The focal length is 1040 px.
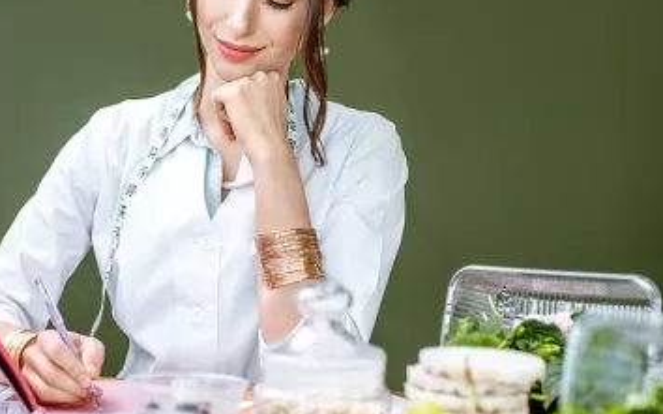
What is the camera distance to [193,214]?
2.14 metres

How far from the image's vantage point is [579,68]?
384 cm

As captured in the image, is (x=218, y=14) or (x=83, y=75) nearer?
(x=218, y=14)

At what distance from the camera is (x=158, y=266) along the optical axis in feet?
7.17

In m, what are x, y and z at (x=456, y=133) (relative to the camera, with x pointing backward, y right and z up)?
(-3.83, 0.45, 0.27)

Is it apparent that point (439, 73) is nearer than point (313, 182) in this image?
No

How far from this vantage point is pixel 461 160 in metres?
3.84

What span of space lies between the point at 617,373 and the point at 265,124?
1081 mm

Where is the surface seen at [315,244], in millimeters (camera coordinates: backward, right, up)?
(-1888, -29, -68)

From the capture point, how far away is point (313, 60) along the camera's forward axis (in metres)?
2.12

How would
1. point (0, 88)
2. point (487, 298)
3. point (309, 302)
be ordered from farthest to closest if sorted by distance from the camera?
point (0, 88) > point (487, 298) > point (309, 302)

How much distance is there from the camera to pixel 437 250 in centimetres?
384

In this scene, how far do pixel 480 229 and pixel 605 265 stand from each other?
478mm

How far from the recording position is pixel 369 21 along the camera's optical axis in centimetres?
381

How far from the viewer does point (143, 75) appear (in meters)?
3.74

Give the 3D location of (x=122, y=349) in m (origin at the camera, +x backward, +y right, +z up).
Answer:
(-3.75, -0.76, -0.52)

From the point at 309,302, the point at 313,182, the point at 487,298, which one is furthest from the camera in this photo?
the point at 313,182

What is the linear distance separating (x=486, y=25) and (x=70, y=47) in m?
1.52

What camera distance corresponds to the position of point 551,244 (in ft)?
12.6

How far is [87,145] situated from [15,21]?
1646 millimetres

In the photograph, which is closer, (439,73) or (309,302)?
(309,302)

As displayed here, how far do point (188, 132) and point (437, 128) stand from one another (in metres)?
1.74

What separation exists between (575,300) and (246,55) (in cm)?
78
